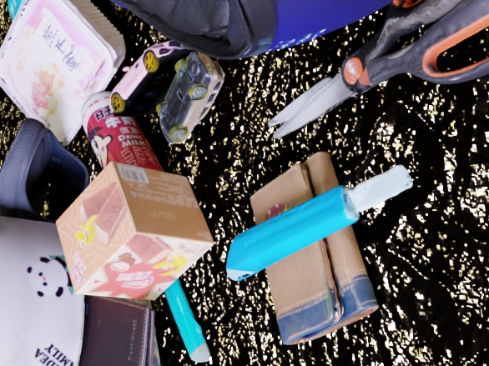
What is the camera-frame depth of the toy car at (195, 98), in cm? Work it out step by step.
Opposite edges: (209, 56), (167, 141)
Actual size parallel to the image plane ≈ 8.6 cm
Apparent size = √((209 - 167)² + (141 - 56)²) = 95 px
Focal length ≈ 770 px
Distance from the camera = focal length · actual size / apparent size = 770 · 8.6 / 95 = 69.7 cm
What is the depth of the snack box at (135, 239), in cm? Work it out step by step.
Opposite edges: (57, 232), (210, 232)
Actual size parallel to the image plane ≈ 13.7 cm
Apparent size = 210 - 57 = 153 px
Distance from the camera = focal length · actual size / apparent size = 770 · 13.7 / 153 = 68.9 cm
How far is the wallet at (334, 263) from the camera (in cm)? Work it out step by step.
Opposite edges: (282, 174), (333, 331)
Actual size parallel to the image plane ≈ 11.8 cm
Apparent size = √((333 - 282)² + (331 - 174)²) = 165 px
Distance from the camera = focal length · actual size / apparent size = 770 · 11.8 / 165 = 55.1 cm
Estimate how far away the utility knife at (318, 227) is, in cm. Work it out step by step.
Opposite edges: (225, 265), (408, 170)
Actual size parallel to the image plane ≈ 13.6 cm
Apparent size = √((408 - 225)² + (265 - 170)²) = 206 px
Distance from the camera = focal length · actual size / apparent size = 770 · 13.6 / 206 = 50.8 cm
